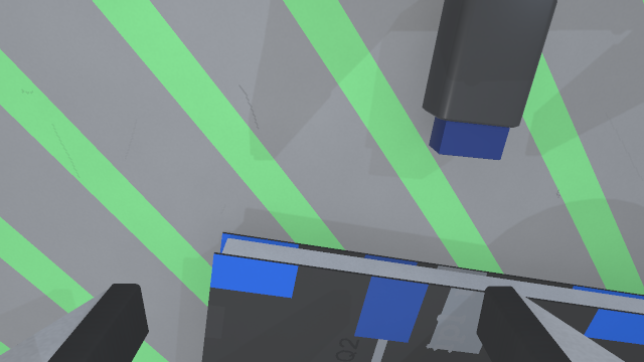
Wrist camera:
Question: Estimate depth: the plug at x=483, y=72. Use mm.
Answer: 95mm.

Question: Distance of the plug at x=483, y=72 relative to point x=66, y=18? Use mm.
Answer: I'd say 113mm.

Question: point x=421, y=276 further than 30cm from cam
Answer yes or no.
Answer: No

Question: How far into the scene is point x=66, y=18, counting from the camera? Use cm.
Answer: About 10.2cm from the camera.

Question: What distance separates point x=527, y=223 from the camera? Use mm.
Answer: Close to 132mm.

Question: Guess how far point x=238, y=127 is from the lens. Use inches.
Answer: I'd say 4.5in.

